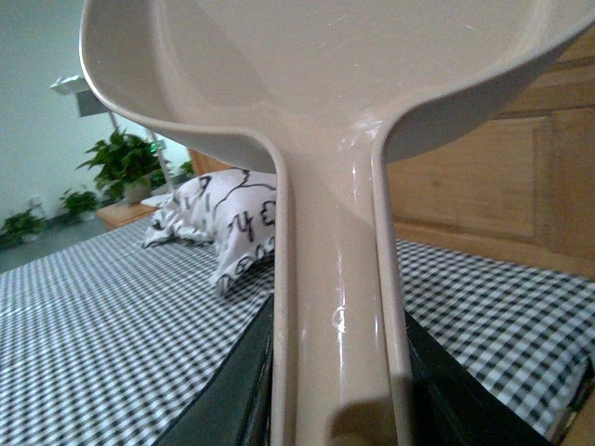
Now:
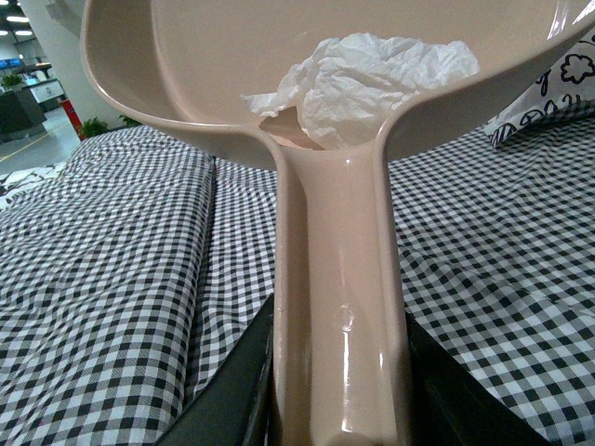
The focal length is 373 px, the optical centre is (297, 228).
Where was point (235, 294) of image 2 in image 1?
hidden
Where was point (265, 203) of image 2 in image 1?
hidden
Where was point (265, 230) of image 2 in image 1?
hidden
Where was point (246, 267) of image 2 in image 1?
hidden
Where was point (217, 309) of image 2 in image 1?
hidden
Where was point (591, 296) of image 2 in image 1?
out of view
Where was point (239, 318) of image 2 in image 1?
hidden
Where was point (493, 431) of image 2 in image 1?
on the gripper
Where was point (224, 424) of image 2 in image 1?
on the gripper
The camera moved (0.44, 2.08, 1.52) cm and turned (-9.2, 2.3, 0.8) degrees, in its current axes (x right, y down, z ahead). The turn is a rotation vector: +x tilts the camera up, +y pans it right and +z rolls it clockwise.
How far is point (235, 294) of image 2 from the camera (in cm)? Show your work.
Same point in image 1: hidden, so can't triangulate
Depth by eye ≈ 56.2 cm
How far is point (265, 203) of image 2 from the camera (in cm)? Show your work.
Same point in image 1: hidden, so can't triangulate
Depth by eye ≈ 82.5 cm
